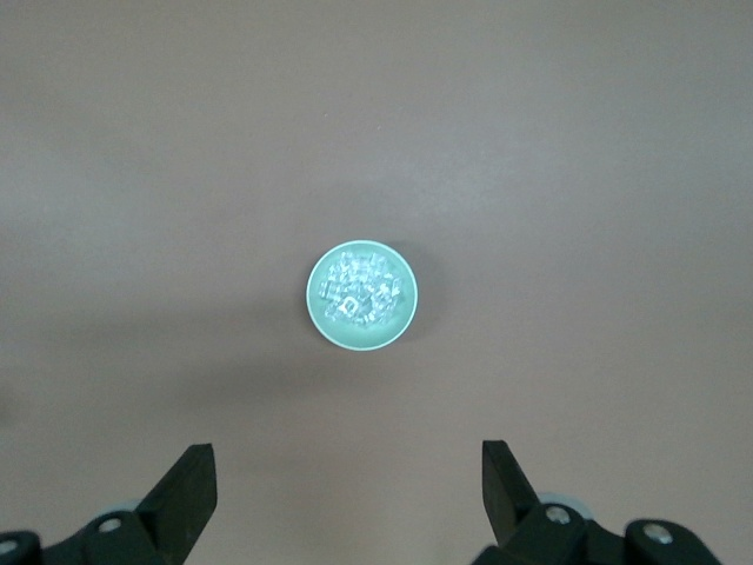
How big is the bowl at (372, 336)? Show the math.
Actual span ≈ 14.1 cm
Opposite edges: (306, 295), (417, 295)
Span in the image = 417 − 306 = 111 px
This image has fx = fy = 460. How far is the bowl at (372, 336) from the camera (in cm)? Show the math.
Depth = focal length × actual span / span in the image = 460 × 14.1 / 111 = 58.4 cm
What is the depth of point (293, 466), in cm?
63.5
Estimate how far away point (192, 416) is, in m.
0.627
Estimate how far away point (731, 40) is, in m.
0.567
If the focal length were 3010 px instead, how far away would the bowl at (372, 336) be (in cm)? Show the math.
Depth = focal length × actual span / span in the image = 3010 × 14.1 / 111 = 382.4 cm
